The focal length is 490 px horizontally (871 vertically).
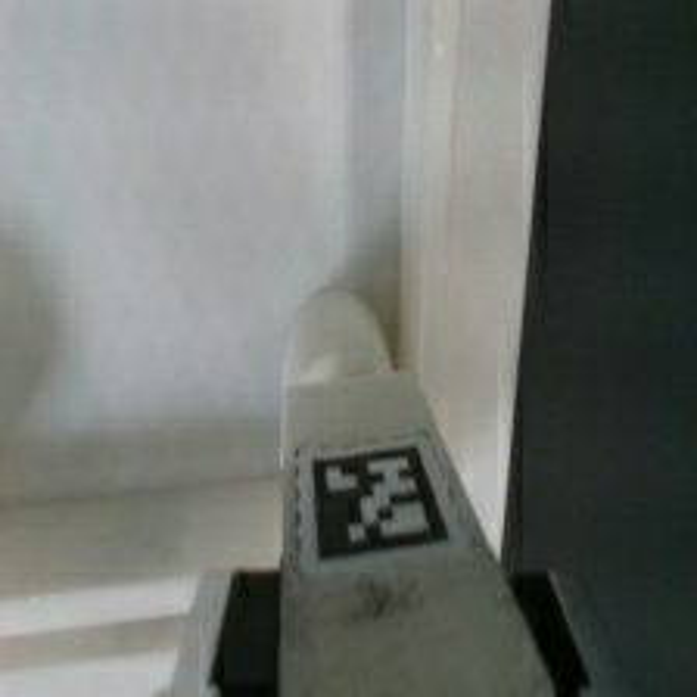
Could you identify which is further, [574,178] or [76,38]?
[574,178]

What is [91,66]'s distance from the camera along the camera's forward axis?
124mm

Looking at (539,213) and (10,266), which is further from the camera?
(539,213)

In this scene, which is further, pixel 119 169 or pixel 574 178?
pixel 574 178

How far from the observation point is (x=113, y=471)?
151 mm

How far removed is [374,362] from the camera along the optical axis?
0.446ft

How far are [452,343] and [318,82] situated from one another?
5.3 cm

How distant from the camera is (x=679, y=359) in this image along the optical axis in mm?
174

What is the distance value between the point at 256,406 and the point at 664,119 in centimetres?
13.6

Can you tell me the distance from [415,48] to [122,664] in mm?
124

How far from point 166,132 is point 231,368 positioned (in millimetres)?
42

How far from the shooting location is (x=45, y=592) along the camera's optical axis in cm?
13.1

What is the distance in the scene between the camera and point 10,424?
143 millimetres

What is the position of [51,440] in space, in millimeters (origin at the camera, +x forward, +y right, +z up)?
(146, -89, -16)

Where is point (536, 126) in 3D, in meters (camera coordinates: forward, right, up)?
(0.117, 0.043, 0.029)

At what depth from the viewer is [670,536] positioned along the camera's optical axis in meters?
0.193

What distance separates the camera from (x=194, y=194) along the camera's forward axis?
0.135m
